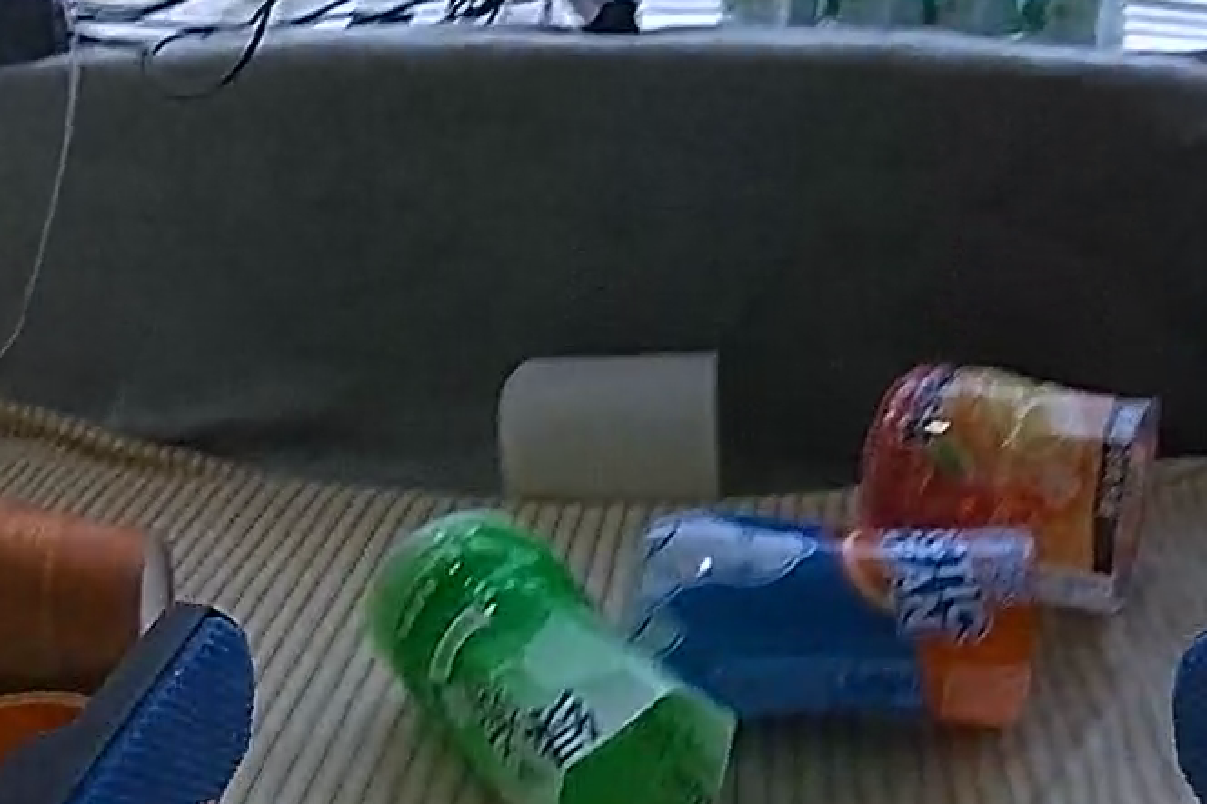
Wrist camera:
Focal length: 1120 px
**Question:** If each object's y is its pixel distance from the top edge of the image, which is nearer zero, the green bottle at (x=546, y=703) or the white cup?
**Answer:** the white cup

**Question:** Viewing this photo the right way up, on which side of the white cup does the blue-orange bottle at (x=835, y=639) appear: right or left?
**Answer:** right

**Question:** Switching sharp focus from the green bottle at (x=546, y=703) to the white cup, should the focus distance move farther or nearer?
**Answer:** farther

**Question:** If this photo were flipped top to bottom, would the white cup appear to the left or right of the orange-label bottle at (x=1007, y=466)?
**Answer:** left

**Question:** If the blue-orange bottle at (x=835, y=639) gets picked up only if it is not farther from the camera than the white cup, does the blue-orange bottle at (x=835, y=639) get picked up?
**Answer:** yes

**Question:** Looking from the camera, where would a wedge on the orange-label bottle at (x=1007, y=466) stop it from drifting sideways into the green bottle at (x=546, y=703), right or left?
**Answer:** left

